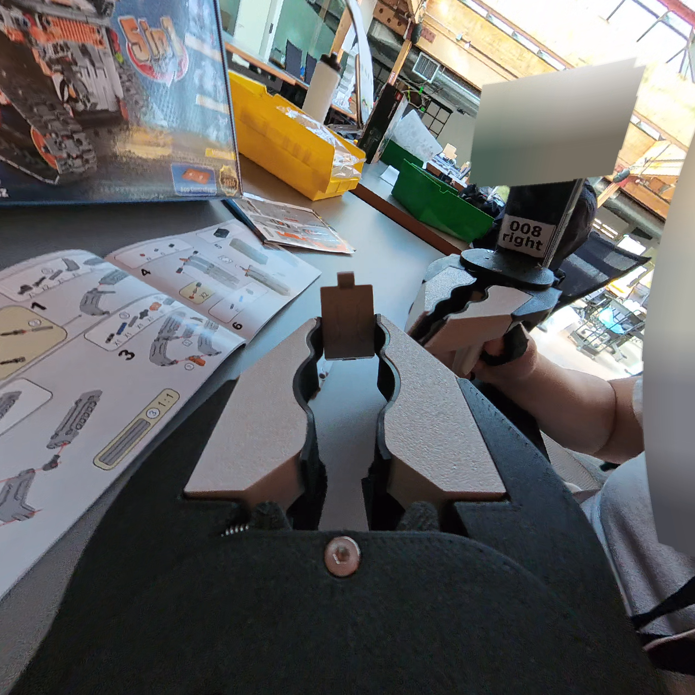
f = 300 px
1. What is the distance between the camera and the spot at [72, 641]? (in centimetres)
4.5 centimetres
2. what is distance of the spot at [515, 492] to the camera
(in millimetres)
63 millimetres
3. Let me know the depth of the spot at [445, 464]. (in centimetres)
6.8 centimetres
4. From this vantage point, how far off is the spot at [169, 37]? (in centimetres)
25.5 centimetres
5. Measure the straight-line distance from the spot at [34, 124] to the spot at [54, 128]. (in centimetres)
1.0 centimetres
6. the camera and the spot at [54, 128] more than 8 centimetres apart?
yes
